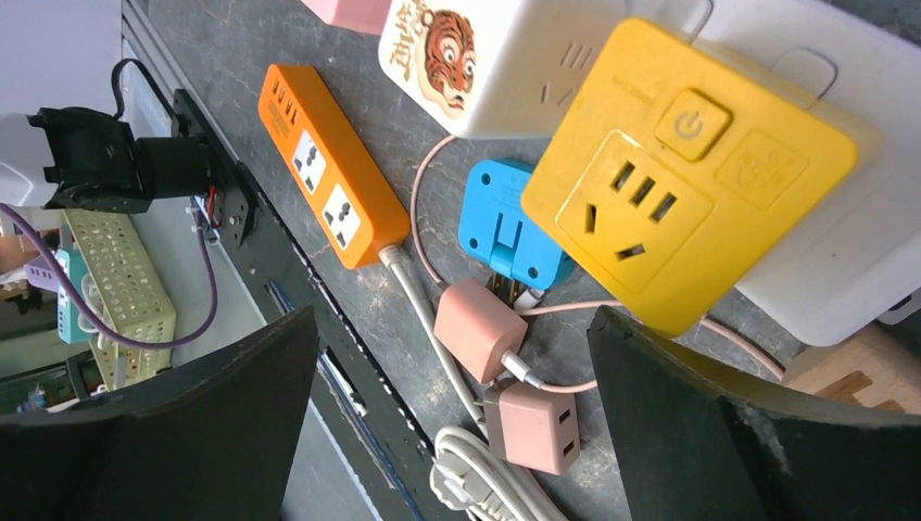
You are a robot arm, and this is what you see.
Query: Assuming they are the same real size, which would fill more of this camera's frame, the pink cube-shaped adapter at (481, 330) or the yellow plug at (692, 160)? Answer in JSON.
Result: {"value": "the yellow plug"}
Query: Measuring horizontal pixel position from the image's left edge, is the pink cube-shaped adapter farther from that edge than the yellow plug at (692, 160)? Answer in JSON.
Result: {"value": "no"}
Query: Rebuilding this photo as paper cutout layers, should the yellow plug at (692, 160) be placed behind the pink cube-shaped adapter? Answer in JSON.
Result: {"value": "no"}
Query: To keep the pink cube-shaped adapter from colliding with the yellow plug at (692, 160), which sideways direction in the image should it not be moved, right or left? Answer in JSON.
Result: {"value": "right"}
